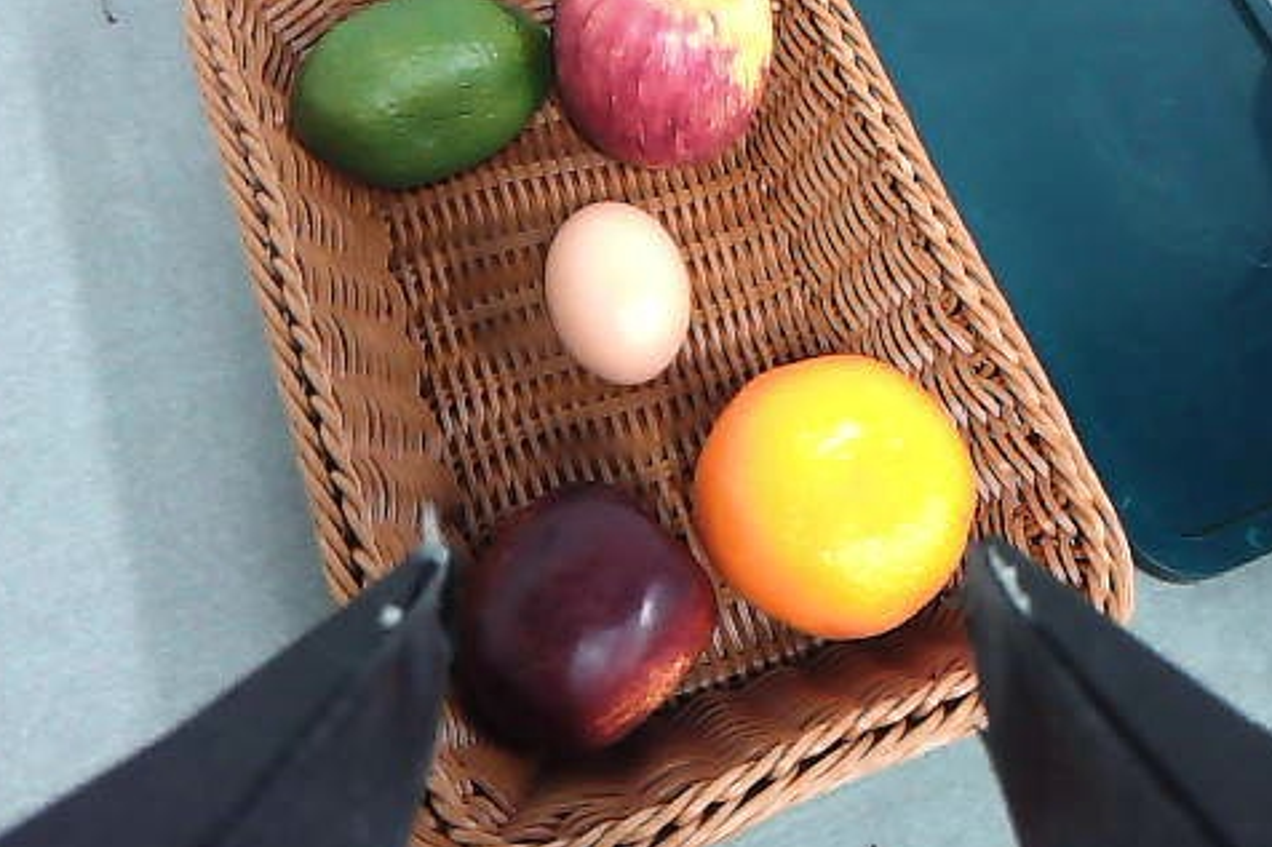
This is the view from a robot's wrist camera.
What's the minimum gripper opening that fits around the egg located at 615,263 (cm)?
I'd estimate 4.3cm.
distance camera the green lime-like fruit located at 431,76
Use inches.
Depth: 14.5in.
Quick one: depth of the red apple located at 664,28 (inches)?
Around 14.3in.
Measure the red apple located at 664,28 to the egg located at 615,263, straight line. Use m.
About 0.072m, straight-line.
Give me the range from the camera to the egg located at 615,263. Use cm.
Approximately 36.2cm.
